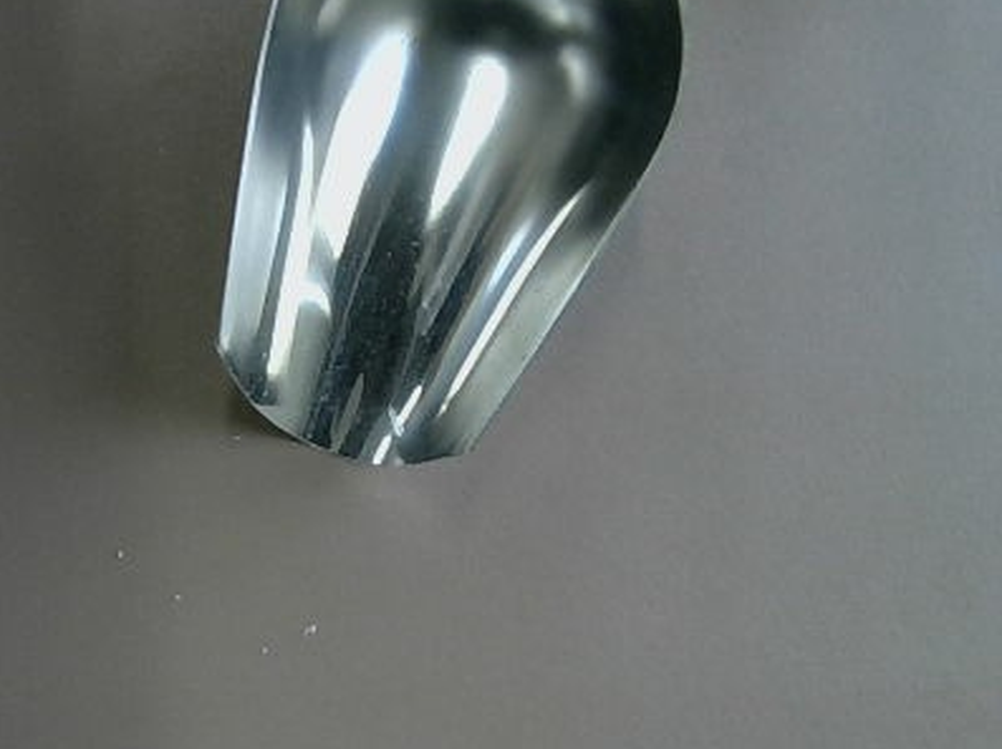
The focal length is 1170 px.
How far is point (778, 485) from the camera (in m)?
0.310
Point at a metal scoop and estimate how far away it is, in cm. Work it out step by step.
Pixel: (470, 59)
Opposite edges: (247, 134), (626, 198)
Size in the image = √((626 − 247)² + (198 − 134)²) = 384 px
True size ≈ 9.1 cm
Depth = focal length × true size ÷ size in the image = 1170 × 9.1 ÷ 384 = 27.7 cm
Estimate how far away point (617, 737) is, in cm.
30.8
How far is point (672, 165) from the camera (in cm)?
30.7
